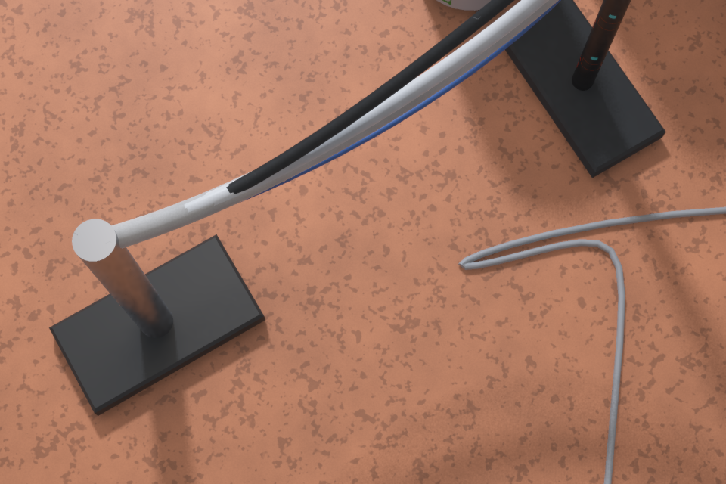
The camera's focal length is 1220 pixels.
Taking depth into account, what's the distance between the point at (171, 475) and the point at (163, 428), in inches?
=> 1.1
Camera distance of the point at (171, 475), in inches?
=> 29.2
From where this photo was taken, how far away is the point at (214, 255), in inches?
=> 30.1
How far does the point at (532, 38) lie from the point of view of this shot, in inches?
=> 31.7
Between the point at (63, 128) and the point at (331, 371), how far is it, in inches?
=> 9.5
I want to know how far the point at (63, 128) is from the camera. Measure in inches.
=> 31.6
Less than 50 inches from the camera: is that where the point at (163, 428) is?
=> Yes
